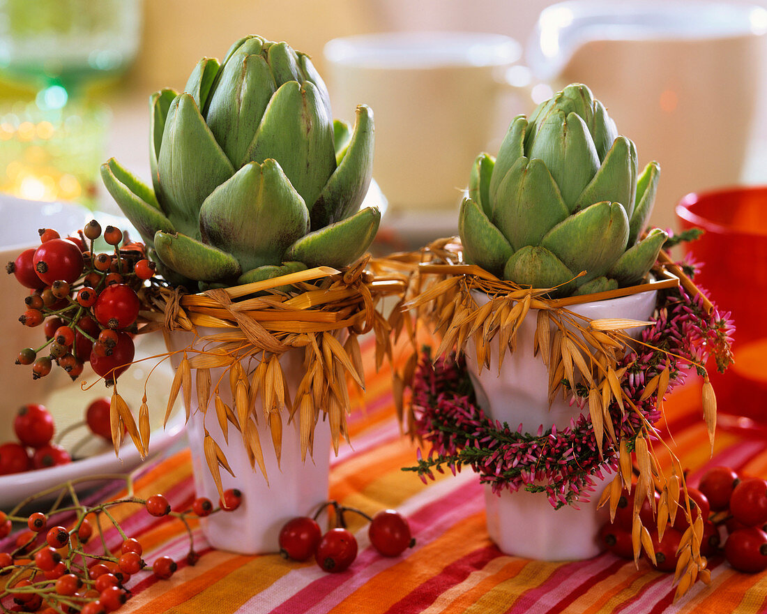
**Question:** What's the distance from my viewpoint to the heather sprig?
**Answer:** approx. 40.1 cm

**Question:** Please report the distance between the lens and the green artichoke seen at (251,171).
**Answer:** approx. 38.8 cm

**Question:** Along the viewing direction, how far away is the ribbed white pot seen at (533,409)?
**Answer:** approx. 41.8 cm

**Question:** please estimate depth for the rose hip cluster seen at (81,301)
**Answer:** approx. 39.6 cm

